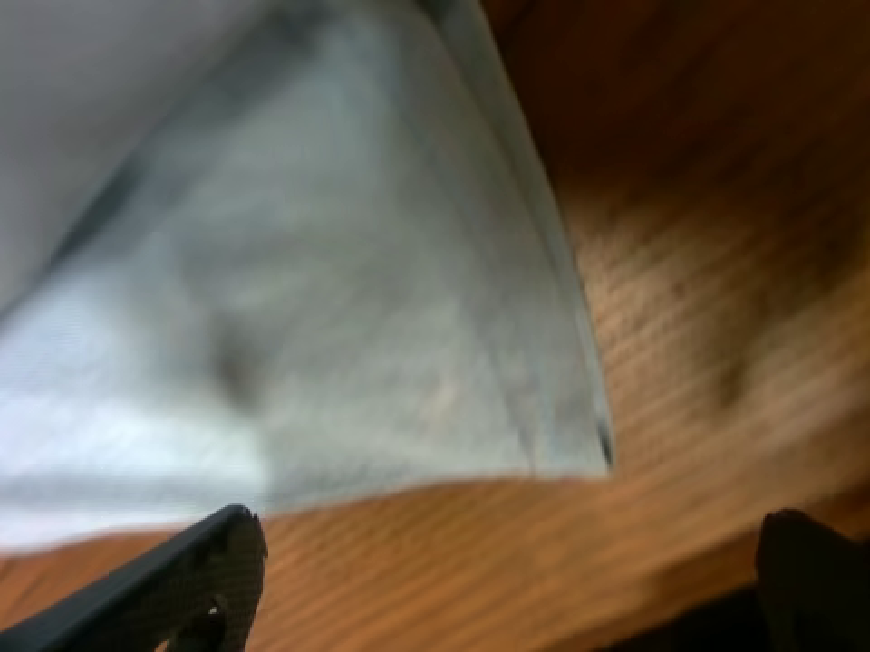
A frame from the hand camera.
**Question:** pointing line of jaws within 2.1 centimetres of the cloth at <294, 341>
Return a boolean.
**Answer:** False

**Question:** Let me know the depth of the cloth at <294, 341>. No need to be exact. Don't use digits.
**Answer:** Ten centimetres.

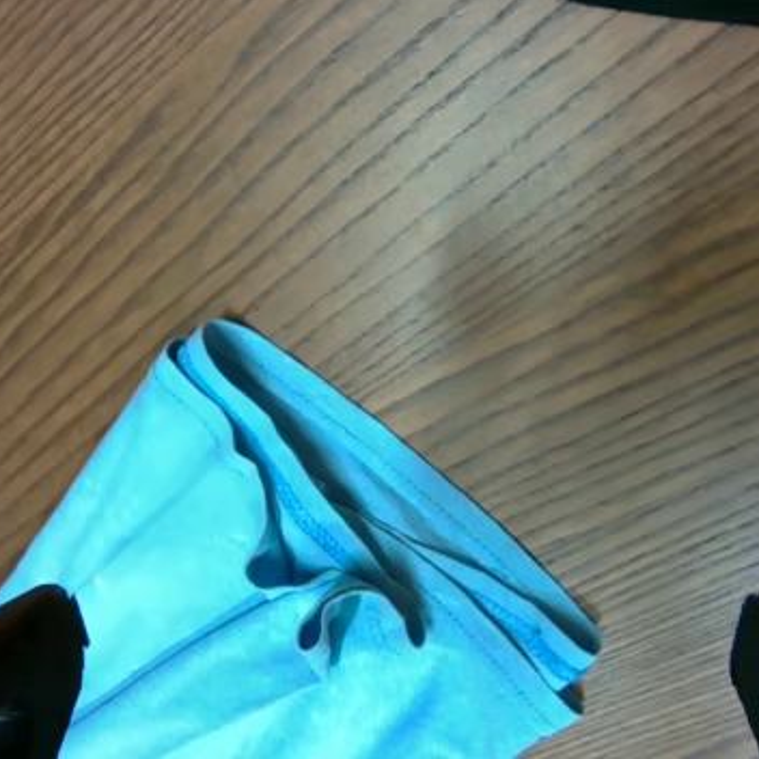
**Question:** pointing line of jaws within 5 centimetres of the blue cloth at <330, 619>
Return a boolean.
**Answer:** False

**Question:** Let me know the depth of the blue cloth at <330, 619>. No need to be exact. Don't use digits.
**Answer:** Twenty-four centimetres.

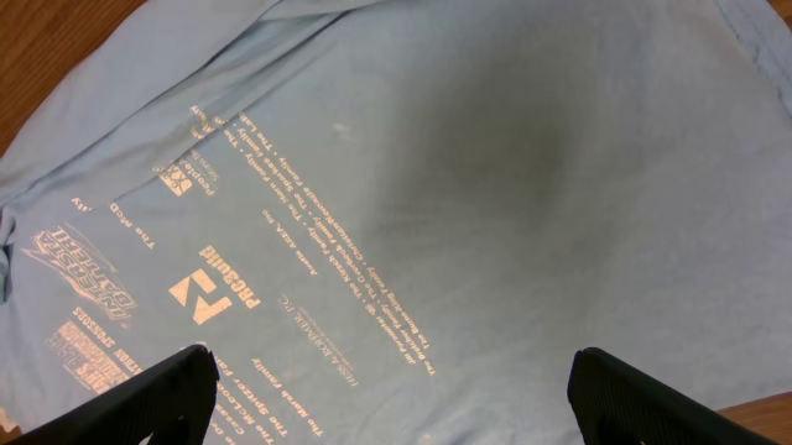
**Question:** Let me know the depth of the cloth at <400, 195>. No need to be exact. Don't use digits.
**Answer:** Twenty-five centimetres.

